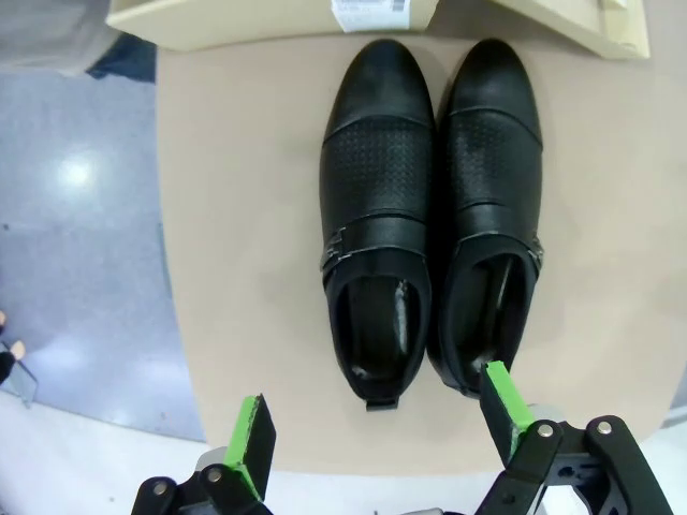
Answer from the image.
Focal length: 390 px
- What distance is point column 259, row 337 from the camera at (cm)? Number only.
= 36.8
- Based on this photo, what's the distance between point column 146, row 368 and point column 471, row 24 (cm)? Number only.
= 175.2
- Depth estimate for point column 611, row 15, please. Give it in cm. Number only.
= 24.3
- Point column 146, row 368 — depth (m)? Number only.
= 1.548
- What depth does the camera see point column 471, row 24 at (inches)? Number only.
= 10.8
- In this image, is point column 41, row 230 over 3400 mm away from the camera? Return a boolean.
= False
